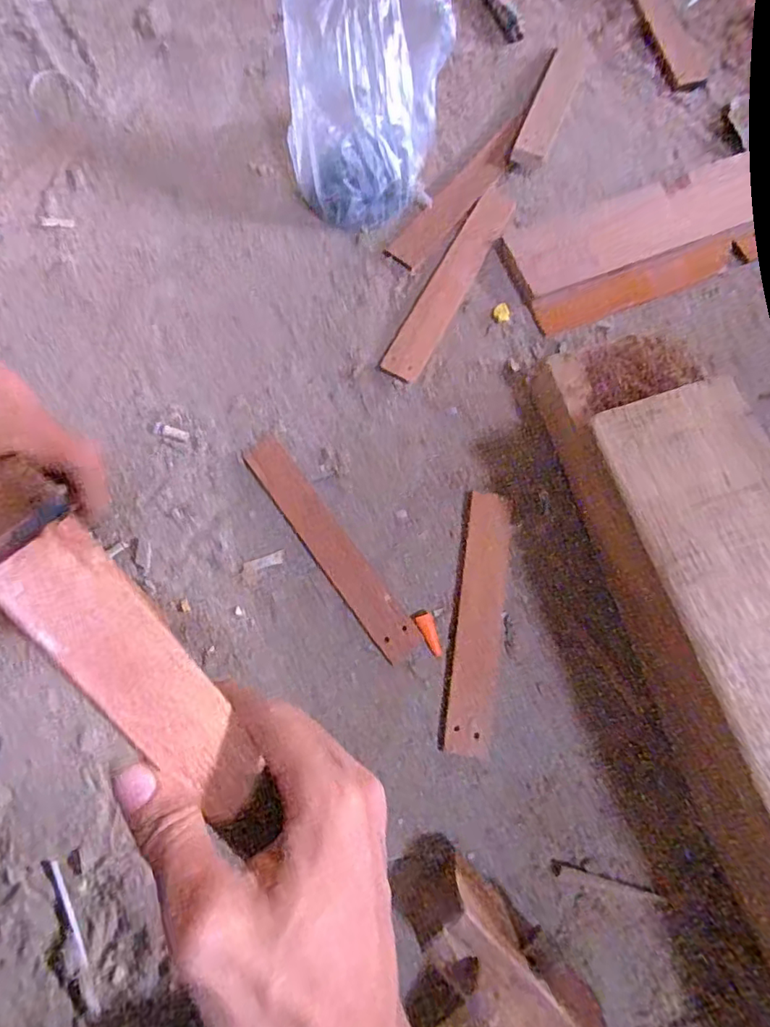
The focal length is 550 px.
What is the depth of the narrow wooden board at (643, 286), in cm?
54.9
